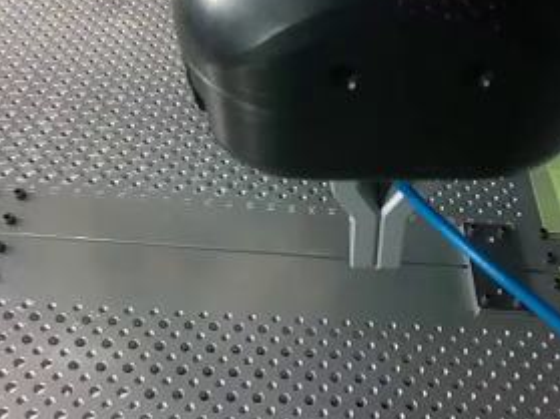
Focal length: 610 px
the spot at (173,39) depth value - 0.755 m
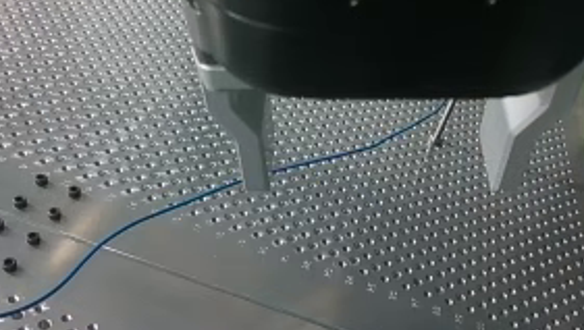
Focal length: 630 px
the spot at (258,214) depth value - 0.585 m
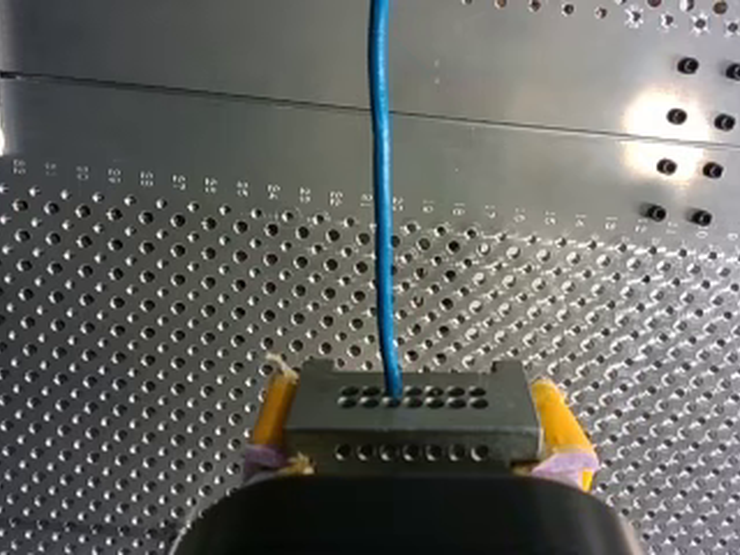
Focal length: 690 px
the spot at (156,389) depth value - 0.494 m
